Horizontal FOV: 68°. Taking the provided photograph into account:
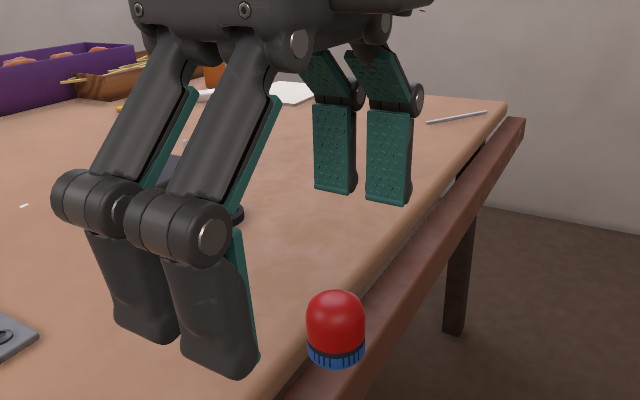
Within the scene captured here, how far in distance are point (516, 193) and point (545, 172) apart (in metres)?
0.168

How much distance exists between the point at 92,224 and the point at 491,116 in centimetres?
115.0

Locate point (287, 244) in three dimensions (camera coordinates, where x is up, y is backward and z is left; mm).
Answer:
(-60, -644, 44)

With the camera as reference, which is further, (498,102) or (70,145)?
(498,102)

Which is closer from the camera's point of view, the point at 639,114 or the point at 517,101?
the point at 639,114

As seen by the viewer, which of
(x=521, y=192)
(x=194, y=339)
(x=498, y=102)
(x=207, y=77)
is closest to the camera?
(x=194, y=339)

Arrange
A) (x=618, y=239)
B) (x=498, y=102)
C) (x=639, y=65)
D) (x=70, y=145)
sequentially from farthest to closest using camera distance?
(x=618, y=239) > (x=639, y=65) > (x=498, y=102) > (x=70, y=145)

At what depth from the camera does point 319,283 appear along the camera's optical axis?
1.839 feet

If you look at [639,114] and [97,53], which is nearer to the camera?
[97,53]

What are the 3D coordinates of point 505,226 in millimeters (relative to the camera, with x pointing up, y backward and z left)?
(-122, -2185, -855)

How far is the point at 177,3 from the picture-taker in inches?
4.94

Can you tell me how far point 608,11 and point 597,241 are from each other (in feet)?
3.054

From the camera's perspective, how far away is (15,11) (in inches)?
75.61

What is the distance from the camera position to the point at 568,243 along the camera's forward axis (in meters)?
2.031

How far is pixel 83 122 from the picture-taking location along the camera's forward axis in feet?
4.097

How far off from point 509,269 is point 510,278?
6.3cm

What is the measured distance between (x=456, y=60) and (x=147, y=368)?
80.99 inches

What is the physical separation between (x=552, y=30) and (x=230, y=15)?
7.073 feet

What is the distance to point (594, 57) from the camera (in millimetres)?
1895

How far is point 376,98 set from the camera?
215mm

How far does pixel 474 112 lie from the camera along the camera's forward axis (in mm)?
1154

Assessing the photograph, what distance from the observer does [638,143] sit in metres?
1.934

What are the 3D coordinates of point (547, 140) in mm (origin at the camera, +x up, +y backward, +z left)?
(265, -2108, -1012)
